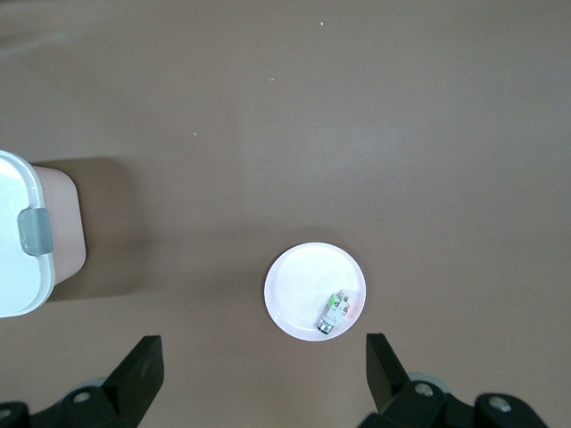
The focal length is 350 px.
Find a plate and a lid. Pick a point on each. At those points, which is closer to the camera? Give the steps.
Plate: pixel (312, 271), depth ≈ 63.3 cm
Lid: pixel (27, 242), depth ≈ 47.4 cm
Depths: 47.4 < 63.3
Closer: lid
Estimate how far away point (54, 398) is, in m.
0.665
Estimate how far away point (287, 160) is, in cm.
62.0
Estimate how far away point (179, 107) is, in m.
0.611
